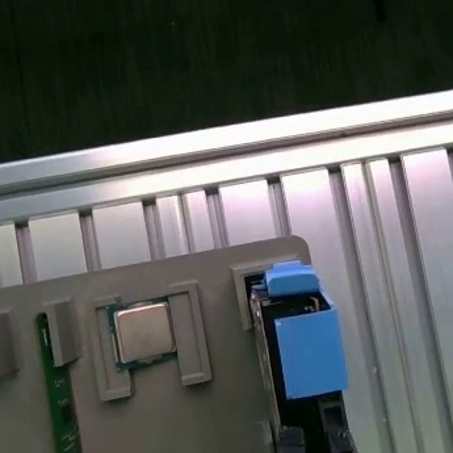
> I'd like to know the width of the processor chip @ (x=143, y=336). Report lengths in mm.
32
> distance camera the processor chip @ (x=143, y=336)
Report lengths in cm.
30.2
